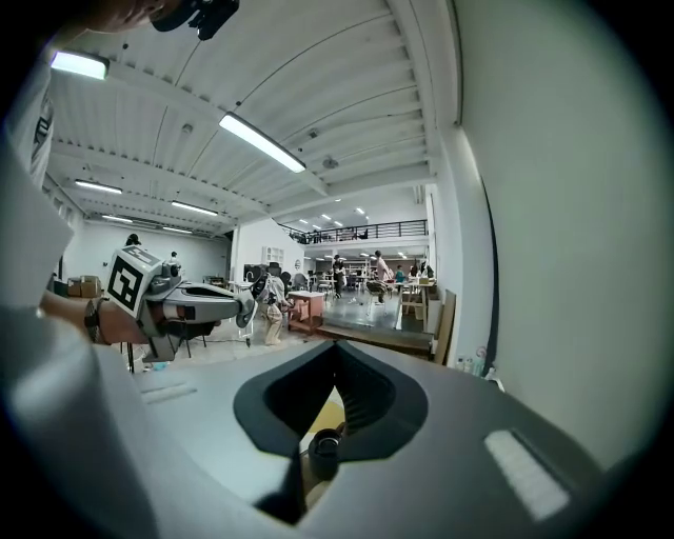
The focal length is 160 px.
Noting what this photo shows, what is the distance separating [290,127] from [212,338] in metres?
3.367

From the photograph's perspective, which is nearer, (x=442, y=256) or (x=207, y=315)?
(x=207, y=315)

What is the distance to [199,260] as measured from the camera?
4355mm

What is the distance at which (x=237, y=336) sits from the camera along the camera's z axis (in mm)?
2456

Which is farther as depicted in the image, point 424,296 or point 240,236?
point 240,236

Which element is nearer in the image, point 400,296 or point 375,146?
point 375,146

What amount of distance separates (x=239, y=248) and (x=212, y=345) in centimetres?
292.7

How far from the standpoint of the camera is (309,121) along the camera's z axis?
1452mm

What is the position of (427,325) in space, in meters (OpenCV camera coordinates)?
(1.339, 0.924, 2.144)

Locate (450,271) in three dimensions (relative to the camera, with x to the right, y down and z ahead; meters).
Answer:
(1.273, 0.073, 1.601)

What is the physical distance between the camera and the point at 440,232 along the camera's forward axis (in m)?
2.323

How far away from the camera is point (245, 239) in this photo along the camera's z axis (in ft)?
13.897

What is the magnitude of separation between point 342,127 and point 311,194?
1724 mm

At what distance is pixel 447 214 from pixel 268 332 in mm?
3038

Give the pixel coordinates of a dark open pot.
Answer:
[318, 447]

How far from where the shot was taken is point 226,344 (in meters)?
2.085

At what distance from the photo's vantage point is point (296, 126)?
59.57 inches

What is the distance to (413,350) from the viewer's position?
189.6 centimetres
